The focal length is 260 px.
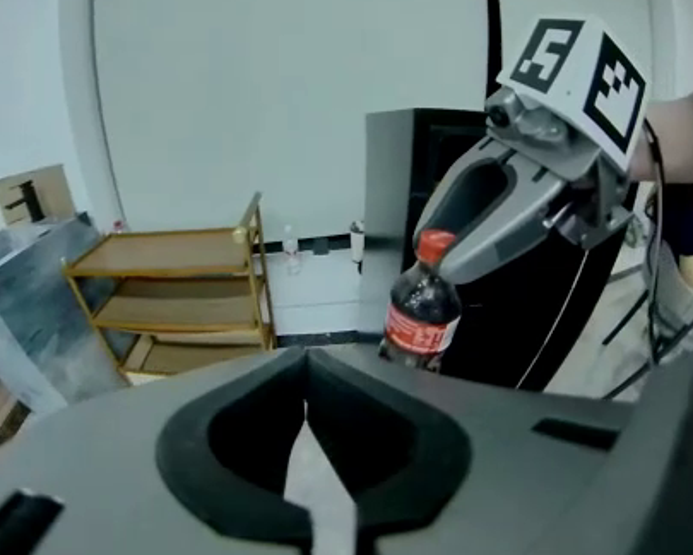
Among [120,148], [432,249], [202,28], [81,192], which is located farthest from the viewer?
[120,148]

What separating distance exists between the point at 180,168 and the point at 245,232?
634mm

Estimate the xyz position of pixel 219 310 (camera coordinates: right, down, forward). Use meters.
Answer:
(-0.448, 0.134, 0.873)

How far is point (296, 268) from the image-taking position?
45.25 inches

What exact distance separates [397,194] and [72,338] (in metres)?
1.141

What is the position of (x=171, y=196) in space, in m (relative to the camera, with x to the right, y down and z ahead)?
(-0.761, -0.333, 0.932)

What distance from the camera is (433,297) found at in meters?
0.192

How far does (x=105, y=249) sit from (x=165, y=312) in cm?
34.1

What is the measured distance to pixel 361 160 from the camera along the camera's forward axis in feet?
3.359

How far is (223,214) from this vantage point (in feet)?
3.396

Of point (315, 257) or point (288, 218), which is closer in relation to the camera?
point (288, 218)

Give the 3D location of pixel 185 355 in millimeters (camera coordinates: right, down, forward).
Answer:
(-777, 421, 1148)

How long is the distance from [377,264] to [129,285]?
106.6cm

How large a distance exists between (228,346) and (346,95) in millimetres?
1292

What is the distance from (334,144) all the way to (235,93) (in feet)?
1.487

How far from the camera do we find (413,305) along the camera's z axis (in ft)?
0.635

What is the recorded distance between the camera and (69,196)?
0.649 metres

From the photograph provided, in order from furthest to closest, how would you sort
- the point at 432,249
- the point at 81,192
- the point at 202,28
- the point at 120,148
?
1. the point at 120,148
2. the point at 81,192
3. the point at 202,28
4. the point at 432,249

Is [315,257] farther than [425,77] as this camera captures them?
Yes

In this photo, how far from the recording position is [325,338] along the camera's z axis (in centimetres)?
131.2

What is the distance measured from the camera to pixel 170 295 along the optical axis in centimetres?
91.1

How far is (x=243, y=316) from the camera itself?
857 millimetres
